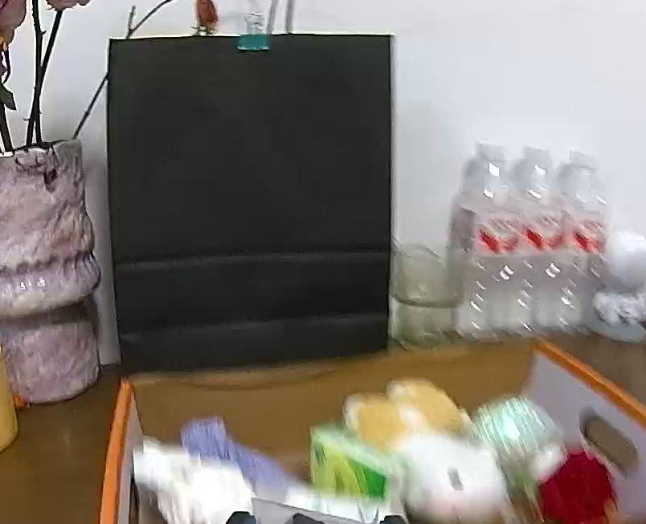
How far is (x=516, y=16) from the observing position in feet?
2.15

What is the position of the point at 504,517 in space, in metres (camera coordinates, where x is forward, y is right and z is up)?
(0.329, 0.112, -0.151)

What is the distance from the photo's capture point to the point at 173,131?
505 millimetres

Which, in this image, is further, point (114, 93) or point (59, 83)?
point (59, 83)

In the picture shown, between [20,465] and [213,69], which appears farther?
[213,69]

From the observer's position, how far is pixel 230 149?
519mm

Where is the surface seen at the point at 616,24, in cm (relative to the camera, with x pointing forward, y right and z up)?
(68.3, 37.7, 33.0)

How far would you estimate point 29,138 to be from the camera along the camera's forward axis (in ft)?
1.56

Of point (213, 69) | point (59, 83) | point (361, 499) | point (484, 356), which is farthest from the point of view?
point (59, 83)

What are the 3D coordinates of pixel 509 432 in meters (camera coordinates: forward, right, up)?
(0.369, 0.123, -0.109)

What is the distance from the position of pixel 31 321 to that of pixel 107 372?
115 mm

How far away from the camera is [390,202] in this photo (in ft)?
1.80

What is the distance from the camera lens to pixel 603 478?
0.34 m

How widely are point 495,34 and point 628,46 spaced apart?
0.20 m

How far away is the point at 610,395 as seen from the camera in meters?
0.38

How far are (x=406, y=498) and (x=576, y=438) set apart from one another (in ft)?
0.54

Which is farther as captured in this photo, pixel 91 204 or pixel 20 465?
pixel 91 204

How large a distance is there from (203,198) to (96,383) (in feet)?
0.72

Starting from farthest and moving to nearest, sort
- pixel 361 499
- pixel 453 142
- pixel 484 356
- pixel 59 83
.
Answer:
pixel 453 142 > pixel 59 83 > pixel 484 356 > pixel 361 499

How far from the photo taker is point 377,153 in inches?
21.25

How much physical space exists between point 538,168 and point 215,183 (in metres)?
0.38

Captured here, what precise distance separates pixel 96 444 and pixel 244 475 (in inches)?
7.28

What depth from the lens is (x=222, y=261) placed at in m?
0.53
